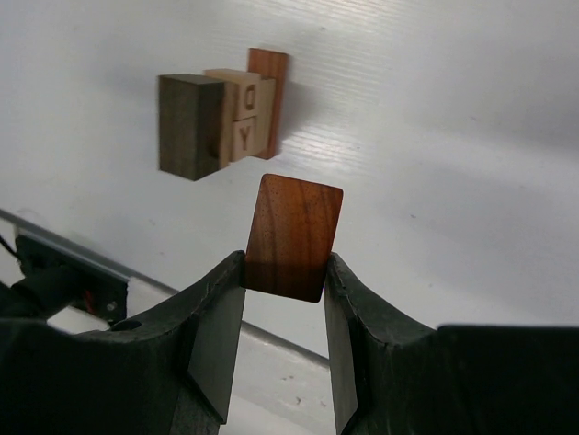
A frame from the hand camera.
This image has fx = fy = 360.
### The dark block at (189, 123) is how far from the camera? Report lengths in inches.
about 8.4 inches

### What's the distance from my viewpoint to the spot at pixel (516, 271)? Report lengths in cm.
about 29.1 centimeters

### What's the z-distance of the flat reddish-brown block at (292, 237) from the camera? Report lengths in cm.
about 13.0 centimeters

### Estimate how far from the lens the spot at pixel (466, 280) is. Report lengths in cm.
about 30.9 centimeters

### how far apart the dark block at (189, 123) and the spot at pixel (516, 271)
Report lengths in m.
about 0.276 meters

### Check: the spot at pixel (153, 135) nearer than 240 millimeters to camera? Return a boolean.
false

